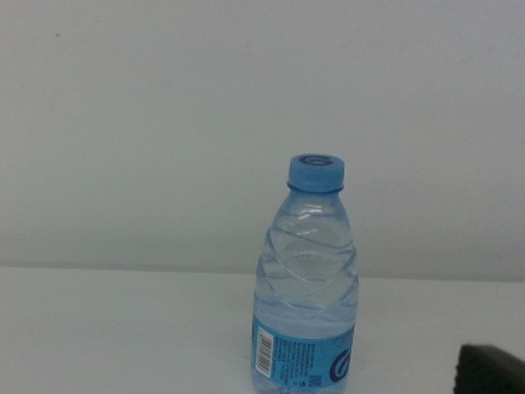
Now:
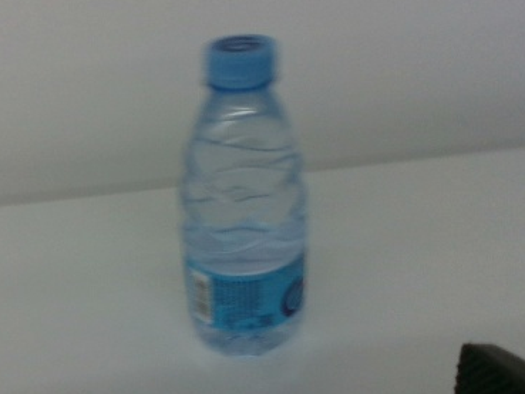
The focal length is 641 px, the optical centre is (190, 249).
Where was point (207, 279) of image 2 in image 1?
[271, 337]
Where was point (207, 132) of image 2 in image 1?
[283, 223]
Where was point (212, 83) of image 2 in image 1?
[292, 184]
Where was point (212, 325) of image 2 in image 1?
[270, 378]
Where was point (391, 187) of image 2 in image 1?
[432, 296]
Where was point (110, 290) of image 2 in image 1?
[180, 350]
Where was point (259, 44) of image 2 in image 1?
[332, 162]
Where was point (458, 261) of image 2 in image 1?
hidden
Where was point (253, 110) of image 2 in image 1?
[324, 210]
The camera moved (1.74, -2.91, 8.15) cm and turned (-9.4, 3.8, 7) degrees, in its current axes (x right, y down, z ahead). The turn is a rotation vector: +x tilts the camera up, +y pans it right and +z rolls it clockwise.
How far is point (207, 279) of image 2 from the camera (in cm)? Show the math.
Match in image 1: (271, 337)
Lens distortion: small
With the camera's turn undone = (271, 337) rotated by (9.4, -3.8, -7) degrees = (231, 224)
Disparity in y = 224 - 279 = -55 px
Pixels from centre = 224 - 249 = -25 px
Depth = (focal length × move down - pixels from centre × move ahead) / disparity = (641 × (-2.91) - (-25) × 8.15) / (-55) = (-1865.31 - (-203.75)) / (-55) = -1661.56 / (-55) = 30.2 cm
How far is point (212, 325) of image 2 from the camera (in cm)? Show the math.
Match in image 1: (270, 378)
Lens distortion: small
With the camera's turn undone = (270, 378) rotated by (9.4, -3.8, -7) degrees = (234, 263)
Disparity in y = 263 - 325 = -62 px
Pixels from centre = 263 - 249 = 14 px
Depth = (focal length × move down - pixels from centre × move ahead) / disparity = (641 × (-2.91) - 14 × 8.15) / (-62) = (-1865.31 - 114.1) / (-62) = -1979.41 / (-62) = 31.9 cm
